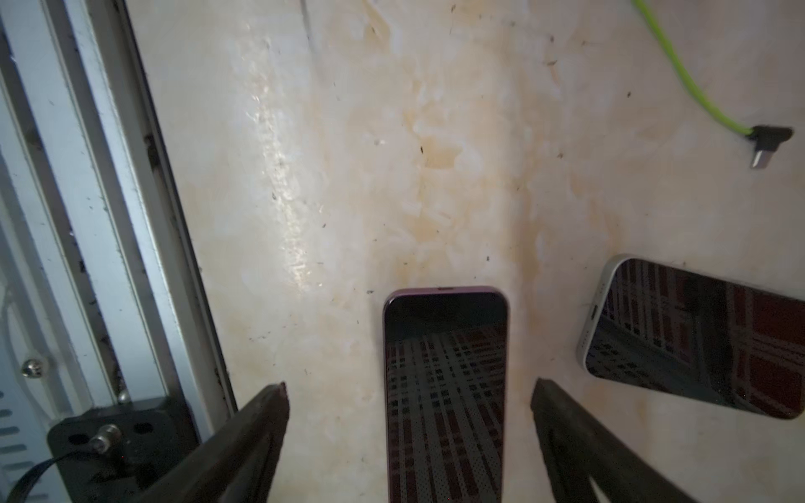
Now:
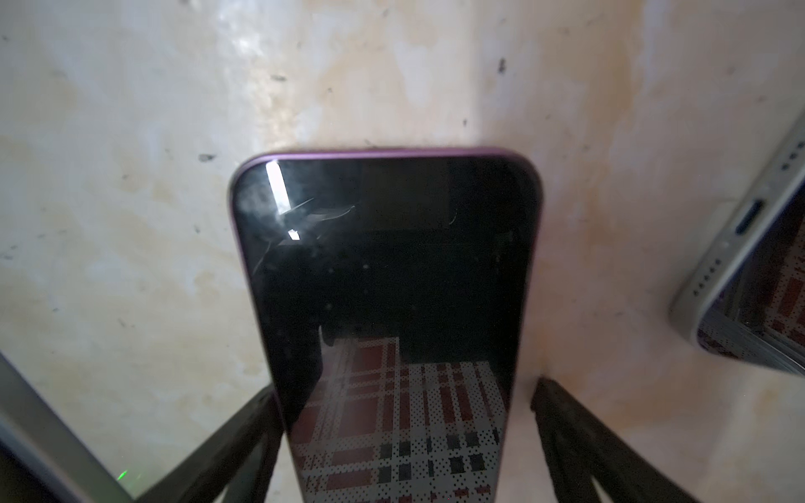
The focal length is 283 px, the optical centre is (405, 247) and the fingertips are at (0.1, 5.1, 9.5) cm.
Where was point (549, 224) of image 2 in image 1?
[513, 315]
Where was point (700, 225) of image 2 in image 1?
[577, 315]
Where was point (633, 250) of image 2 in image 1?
[552, 327]
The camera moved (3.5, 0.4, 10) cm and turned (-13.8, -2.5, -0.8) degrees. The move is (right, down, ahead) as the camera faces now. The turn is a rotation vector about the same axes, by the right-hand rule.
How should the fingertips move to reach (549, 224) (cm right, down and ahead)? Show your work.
Match in image 1: (513, 315)
Lens distortion: small
With the camera's turn undone = (513, 315) rotated by (13.8, 2.5, 0.8) degrees = (524, 248)
Disparity in x = 524 - 549 = -25 px
Pixels from centre = 524 - 405 = 119 px
Depth = (focal length * move right - pixels from centre * move ahead) / disparity = (283 * 3.5 - 119 * 10) / (-25) = (990.5 - 1190) / (-25) = -199.5 / (-25) = 8.0 cm
Right of the camera = (x - centre x) * depth / focal length = (549 - 405) * 8.0 / 283 = 4.1 cm
Down from the camera = (y - centre y) * depth / focal length = (224 - 247) * 8.0 / 283 = -0.7 cm
Offset = (right, down, depth) - fingertips = (4.1, -0.7, 8.0) - (0.1, 5.1, 9.5) = (4.0, -5.8, -1.5) cm
Would the fingertips close on that exact spot? no
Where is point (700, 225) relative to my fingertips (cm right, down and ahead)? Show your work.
Match in image 1: (577, 315)
Lens distortion: small
With the camera's turn undone = (577, 315) rotated by (13.8, 2.5, 0.8) degrees = (589, 249)
Disparity in x = 589 - 700 = -111 px
Pixels from centre = 589 - 405 = 184 px
Depth = (focal length * move right - pixels from centre * move ahead) / disparity = (283 * 3.5 - 184 * 10) / (-111) = (990.5 - 1840) / (-111) = -849.5 / (-111) = 7.7 cm
Right of the camera = (x - centre x) * depth / focal length = (700 - 405) * 7.7 / 283 = 8.0 cm
Down from the camera = (y - centre y) * depth / focal length = (225 - 247) * 7.7 / 283 = -0.6 cm
Offset = (right, down, depth) - fingertips = (8.0, -0.6, 7.7) - (0.1, 5.1, 9.5) = (7.9, -5.7, -1.8) cm
Would the fingertips close on that exact spot? no
